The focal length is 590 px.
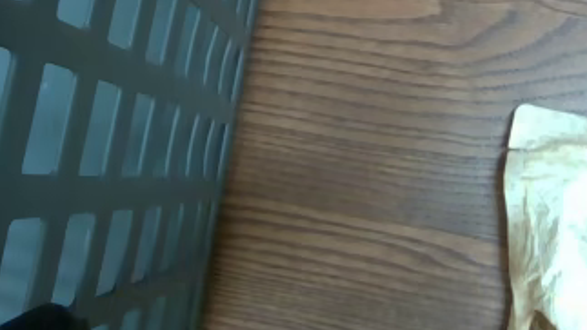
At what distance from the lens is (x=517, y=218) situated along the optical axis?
0.890 feet

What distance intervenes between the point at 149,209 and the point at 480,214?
167mm

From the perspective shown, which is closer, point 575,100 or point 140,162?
point 140,162

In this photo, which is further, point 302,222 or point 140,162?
point 302,222

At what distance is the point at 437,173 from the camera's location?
0.302 metres

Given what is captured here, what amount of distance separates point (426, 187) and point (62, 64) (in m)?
0.206

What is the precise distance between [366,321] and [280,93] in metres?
0.130

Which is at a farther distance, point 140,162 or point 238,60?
point 238,60

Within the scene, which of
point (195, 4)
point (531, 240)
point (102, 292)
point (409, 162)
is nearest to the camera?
point (102, 292)

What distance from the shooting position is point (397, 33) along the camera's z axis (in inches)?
12.23

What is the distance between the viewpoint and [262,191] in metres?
0.327

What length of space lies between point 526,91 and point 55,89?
0.231 meters

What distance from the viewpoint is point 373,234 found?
1.017 ft

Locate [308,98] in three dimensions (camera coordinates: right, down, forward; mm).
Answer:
(9, -36, 322)

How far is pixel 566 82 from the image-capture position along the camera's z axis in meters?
0.287

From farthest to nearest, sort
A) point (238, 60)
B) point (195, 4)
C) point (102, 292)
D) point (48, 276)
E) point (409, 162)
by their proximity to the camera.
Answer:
point (409, 162)
point (238, 60)
point (195, 4)
point (102, 292)
point (48, 276)

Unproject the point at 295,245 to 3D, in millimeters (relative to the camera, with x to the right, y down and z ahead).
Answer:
(2, 43, 321)

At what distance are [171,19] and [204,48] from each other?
0.037 metres

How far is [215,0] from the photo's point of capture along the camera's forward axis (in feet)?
0.756

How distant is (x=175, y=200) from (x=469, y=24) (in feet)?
0.577

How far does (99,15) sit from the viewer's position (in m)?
0.152

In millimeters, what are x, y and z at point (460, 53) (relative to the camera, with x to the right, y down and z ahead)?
(89, -59, 301)

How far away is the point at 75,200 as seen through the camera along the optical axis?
161 millimetres
